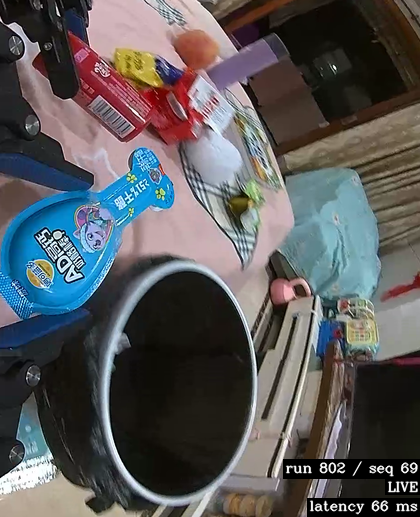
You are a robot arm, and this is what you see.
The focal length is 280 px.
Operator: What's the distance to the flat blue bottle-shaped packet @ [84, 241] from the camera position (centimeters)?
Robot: 10.2 cm
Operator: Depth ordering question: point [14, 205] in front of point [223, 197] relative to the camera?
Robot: Yes
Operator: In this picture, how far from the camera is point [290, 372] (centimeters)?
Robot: 115.7 cm
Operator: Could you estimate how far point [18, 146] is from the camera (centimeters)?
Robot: 6.1 cm
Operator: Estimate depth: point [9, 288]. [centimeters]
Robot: 8.3 cm
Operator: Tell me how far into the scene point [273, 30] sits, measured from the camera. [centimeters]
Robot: 292.7 cm
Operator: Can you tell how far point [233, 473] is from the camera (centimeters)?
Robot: 77.8 cm
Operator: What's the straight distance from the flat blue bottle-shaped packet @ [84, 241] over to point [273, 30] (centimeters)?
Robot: 433.5 cm
